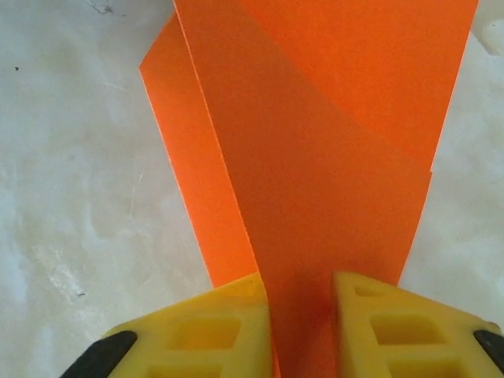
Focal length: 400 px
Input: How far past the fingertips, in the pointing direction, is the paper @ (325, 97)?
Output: about 1.0in
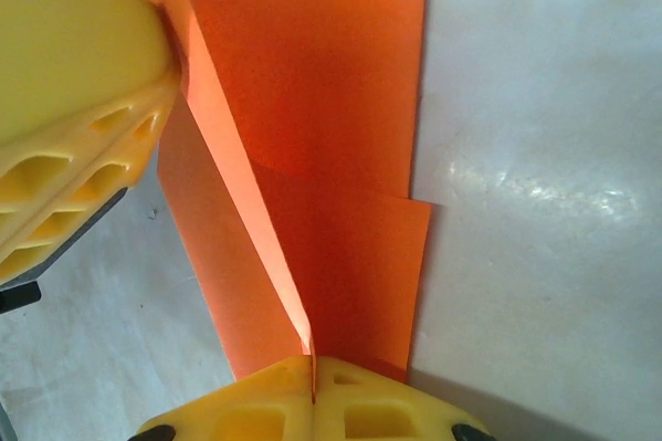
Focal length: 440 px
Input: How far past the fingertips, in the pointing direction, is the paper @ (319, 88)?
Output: about 0.8in
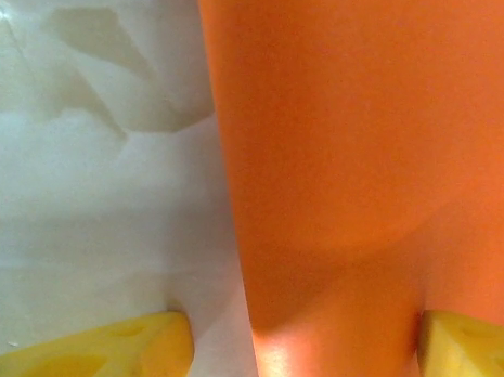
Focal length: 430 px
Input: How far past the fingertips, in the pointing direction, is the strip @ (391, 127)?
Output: about 0.3in
